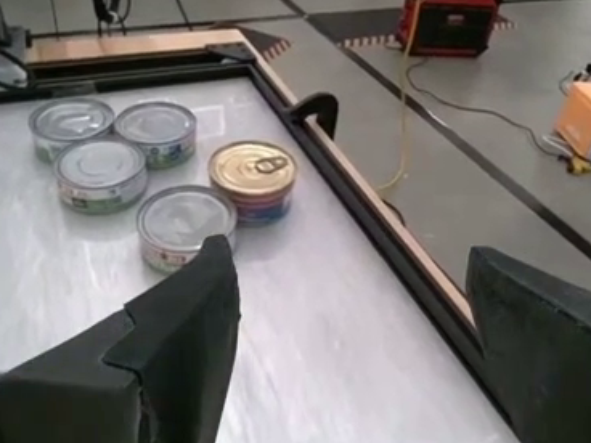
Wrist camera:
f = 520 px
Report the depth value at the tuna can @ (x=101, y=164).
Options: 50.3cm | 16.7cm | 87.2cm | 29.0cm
50.3cm
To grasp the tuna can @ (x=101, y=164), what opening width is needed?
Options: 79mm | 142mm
79mm
